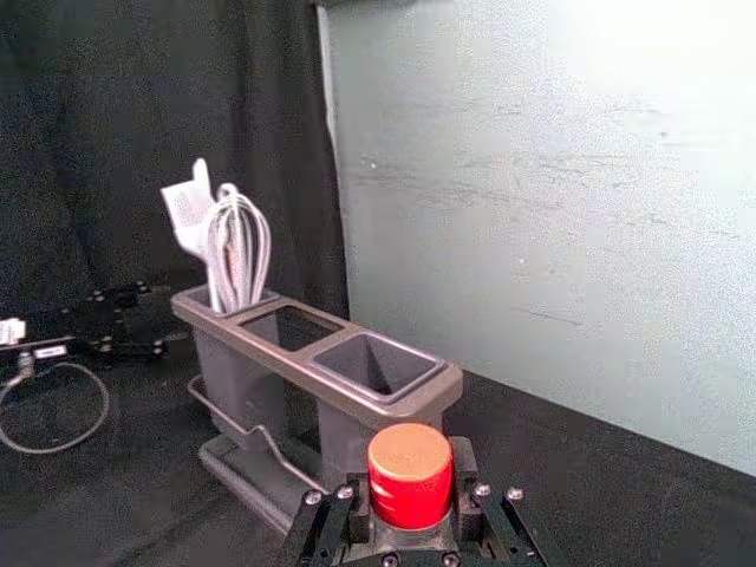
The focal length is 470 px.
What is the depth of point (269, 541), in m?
0.34
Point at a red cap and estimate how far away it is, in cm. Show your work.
Position in the image: (410, 463)
Edge pixels: (410, 423), (410, 528)
Span in the image = 528 - 423 = 105 px
Physical span ≈ 3.0 cm
Distance from the camera = focal length · physical span / span in the image = 470 · 3.0 / 105 = 13.4 cm
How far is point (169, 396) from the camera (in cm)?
51.7
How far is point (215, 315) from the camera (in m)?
0.32
